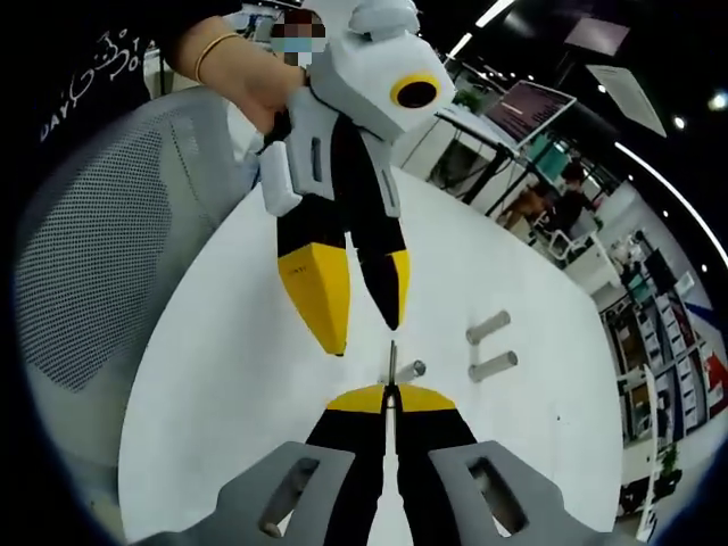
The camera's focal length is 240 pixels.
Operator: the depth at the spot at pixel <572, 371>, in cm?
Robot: 38 cm, roughly.
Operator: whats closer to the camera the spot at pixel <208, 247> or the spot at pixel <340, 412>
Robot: The spot at pixel <340, 412>, it seems.
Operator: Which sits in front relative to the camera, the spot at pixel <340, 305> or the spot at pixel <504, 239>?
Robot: The spot at pixel <340, 305>.
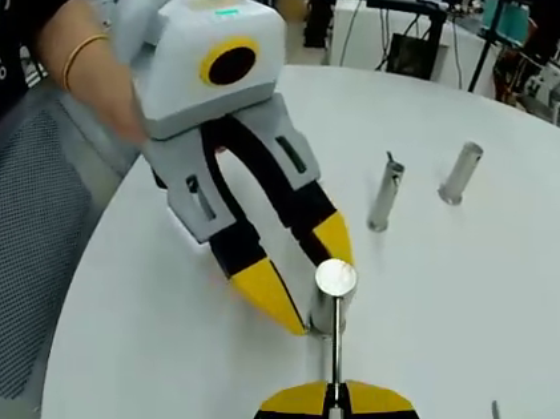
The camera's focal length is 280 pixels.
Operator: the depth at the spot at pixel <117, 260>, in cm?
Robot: 22 cm, roughly.
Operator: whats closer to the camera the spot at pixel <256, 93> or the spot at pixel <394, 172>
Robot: The spot at pixel <256, 93>, it seems.
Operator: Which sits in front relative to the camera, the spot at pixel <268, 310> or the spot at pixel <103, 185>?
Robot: The spot at pixel <268, 310>.
